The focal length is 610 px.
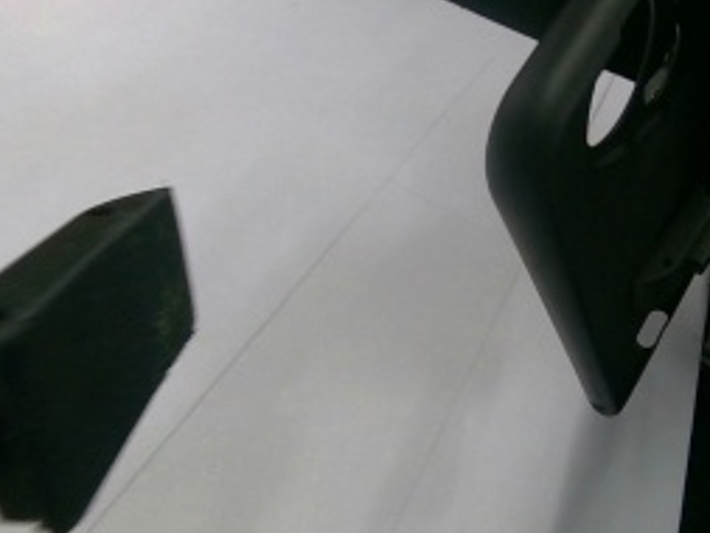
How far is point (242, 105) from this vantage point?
15.19 inches

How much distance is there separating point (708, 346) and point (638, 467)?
9.7 cm

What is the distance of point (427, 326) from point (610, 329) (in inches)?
5.11

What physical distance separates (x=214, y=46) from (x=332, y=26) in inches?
3.69

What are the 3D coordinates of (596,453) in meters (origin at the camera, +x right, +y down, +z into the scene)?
(0.109, 0.085, 0.263)

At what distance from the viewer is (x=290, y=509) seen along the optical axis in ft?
0.761

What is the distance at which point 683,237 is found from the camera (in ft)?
0.587

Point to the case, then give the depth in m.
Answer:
[601, 194], 0.137 m

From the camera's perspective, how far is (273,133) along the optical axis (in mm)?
372

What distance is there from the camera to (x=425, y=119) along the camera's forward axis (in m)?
0.408

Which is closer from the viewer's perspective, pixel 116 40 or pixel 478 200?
pixel 478 200

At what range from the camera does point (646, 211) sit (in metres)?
0.163

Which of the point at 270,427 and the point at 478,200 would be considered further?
the point at 478,200

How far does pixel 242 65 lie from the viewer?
16.22 inches

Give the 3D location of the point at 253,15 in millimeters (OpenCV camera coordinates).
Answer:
(-72, -182, 455)

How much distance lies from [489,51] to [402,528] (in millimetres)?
382

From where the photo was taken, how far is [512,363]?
0.289m

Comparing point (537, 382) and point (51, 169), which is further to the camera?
point (51, 169)
